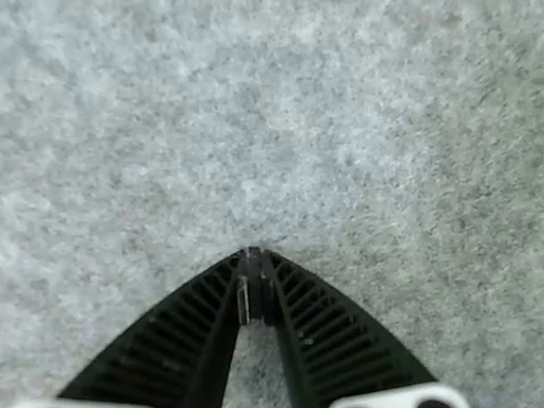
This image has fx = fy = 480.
What's the camera's distance to the spot at pixel 529,56 in inches? Answer: Approximately 5.7 in.
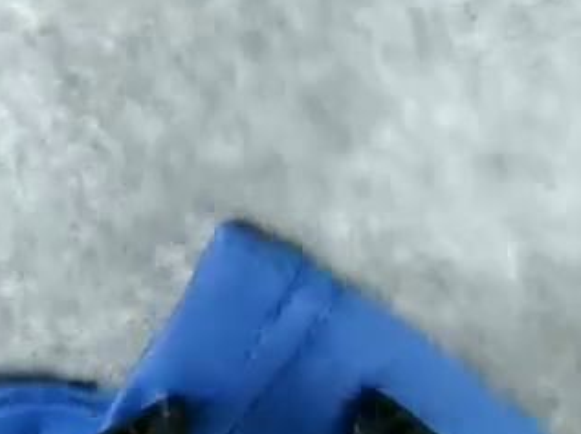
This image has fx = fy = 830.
What's the camera's distance to the spot at pixel 462,389 in inches? Answer: Approximately 5.4 in.
